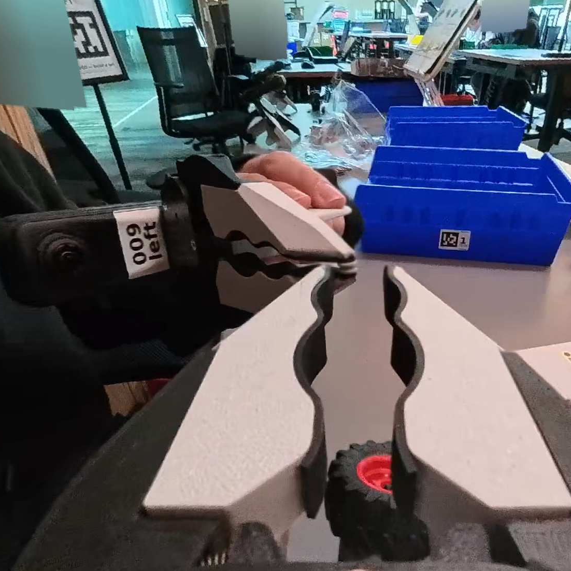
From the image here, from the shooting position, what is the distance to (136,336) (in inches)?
15.94

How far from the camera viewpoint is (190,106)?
10.533 ft

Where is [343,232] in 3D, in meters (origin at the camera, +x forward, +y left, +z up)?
(0.259, -0.039, 0.032)

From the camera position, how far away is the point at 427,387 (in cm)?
7.9

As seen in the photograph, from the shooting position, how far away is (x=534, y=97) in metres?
3.506

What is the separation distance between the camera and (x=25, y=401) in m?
0.292

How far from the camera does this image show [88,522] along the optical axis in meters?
0.066

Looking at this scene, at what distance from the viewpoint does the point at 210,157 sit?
0.213m

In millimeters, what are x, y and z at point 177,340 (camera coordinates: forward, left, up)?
(374, 85, -48)

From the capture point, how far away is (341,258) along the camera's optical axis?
0.155m

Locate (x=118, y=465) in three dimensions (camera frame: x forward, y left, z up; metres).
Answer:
(0.073, 0.026, -0.030)

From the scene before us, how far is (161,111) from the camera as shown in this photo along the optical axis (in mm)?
3085
